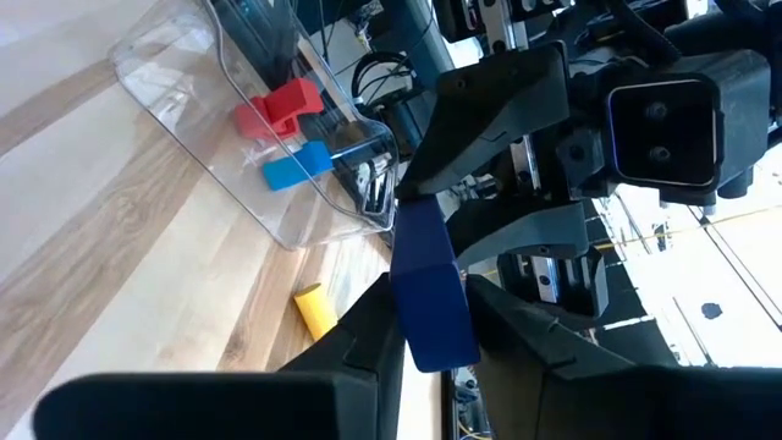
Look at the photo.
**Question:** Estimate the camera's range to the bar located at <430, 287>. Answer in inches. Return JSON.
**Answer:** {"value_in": 3}

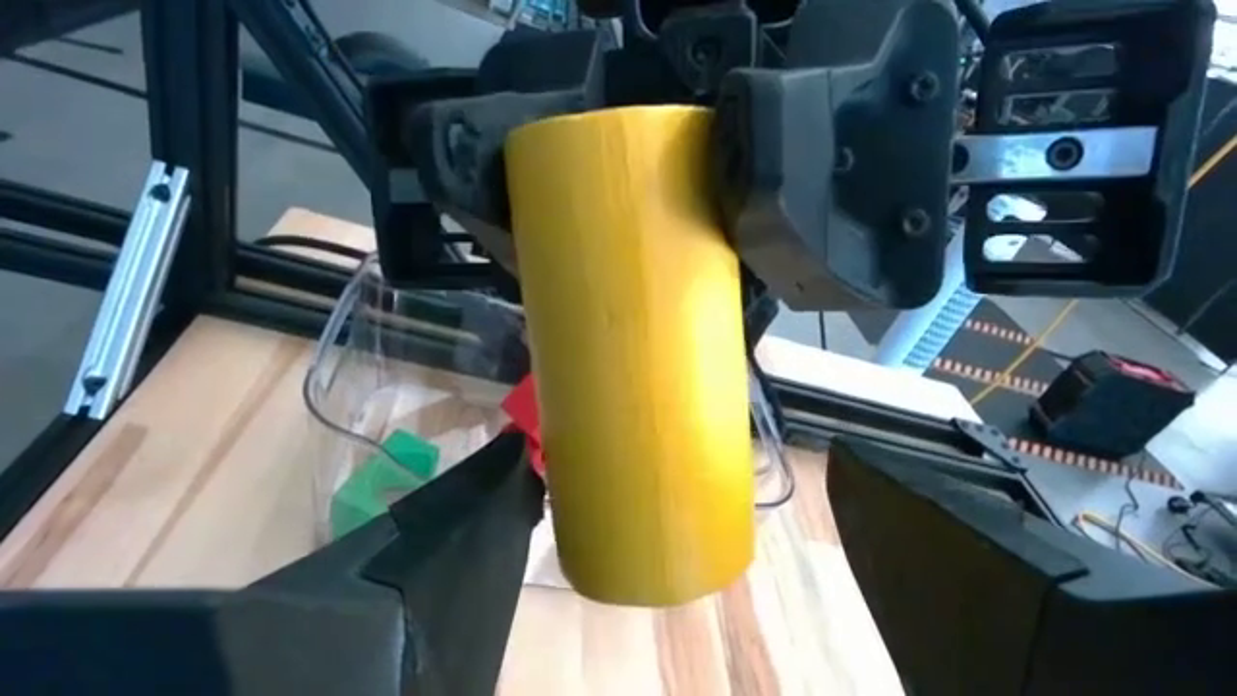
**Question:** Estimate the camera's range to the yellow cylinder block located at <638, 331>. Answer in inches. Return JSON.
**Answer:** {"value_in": 3}

